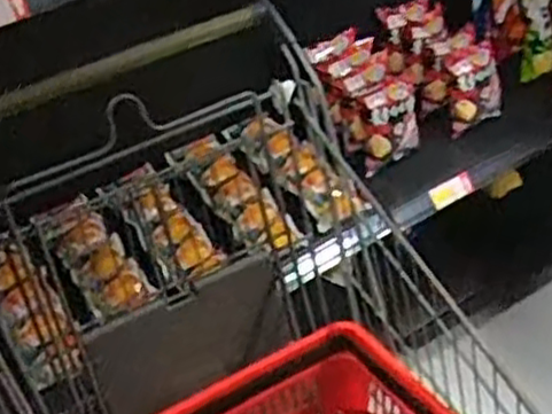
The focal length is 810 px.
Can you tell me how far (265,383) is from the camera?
0.948 metres

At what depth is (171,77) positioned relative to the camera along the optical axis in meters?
1.036

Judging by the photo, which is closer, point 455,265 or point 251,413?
point 251,413

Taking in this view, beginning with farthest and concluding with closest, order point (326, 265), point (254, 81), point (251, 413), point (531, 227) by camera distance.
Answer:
point (531, 227) > point (326, 265) > point (254, 81) > point (251, 413)

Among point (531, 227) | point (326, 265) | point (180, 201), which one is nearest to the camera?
point (326, 265)

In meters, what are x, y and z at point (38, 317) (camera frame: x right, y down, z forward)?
(-0.359, 0.166, 1.224)

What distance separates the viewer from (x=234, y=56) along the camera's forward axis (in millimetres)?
1011

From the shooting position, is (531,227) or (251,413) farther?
(531,227)

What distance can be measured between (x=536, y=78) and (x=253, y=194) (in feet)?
1.911

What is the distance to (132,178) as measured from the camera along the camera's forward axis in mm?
1366

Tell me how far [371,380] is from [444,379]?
9.7 cm

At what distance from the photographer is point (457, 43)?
4.647 ft

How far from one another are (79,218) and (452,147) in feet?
2.160

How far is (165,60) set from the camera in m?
1.014

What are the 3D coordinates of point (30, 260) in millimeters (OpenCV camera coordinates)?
(-383, 84, 1257)

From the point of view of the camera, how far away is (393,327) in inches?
40.57

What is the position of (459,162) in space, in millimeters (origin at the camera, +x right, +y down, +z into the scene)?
(335, -83, 1509)

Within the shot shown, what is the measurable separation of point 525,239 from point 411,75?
44.4 centimetres

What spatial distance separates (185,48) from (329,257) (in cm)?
36.9

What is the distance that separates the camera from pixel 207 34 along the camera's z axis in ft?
3.217

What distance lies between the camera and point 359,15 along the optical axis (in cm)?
131.3

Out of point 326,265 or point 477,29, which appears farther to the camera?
point 477,29

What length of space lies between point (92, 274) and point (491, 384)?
26.23 inches
